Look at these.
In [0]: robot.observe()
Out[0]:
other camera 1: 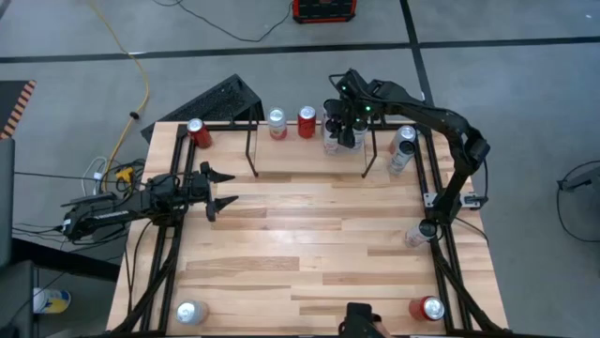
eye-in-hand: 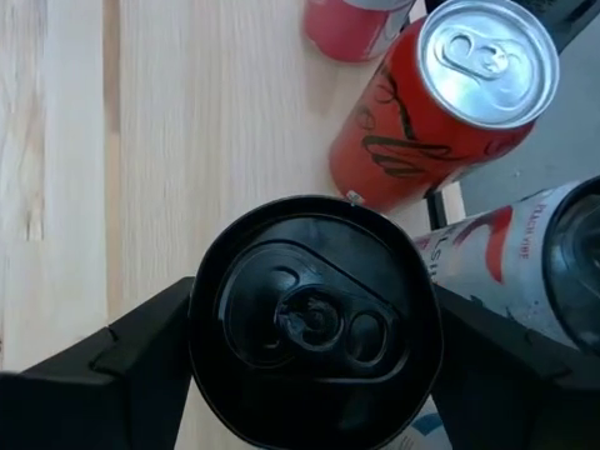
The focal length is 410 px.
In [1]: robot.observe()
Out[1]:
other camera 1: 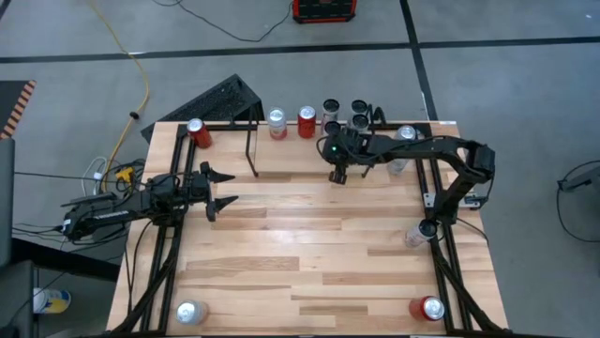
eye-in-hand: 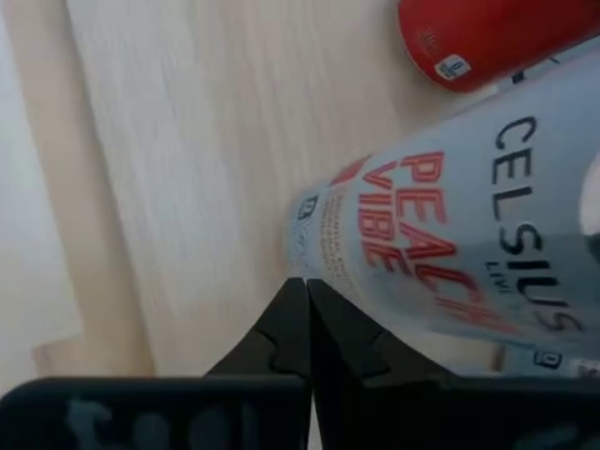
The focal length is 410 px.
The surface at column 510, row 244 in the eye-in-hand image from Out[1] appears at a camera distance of seven centimetres.
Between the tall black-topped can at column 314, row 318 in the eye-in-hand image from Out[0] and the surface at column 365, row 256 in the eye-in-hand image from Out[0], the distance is two centimetres.
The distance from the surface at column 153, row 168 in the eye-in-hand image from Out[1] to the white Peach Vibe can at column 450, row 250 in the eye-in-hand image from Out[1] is ten centimetres.
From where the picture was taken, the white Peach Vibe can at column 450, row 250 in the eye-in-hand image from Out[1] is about eight centimetres away.
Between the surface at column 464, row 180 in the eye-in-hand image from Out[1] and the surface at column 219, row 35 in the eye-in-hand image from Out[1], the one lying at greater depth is the surface at column 219, row 35 in the eye-in-hand image from Out[1].
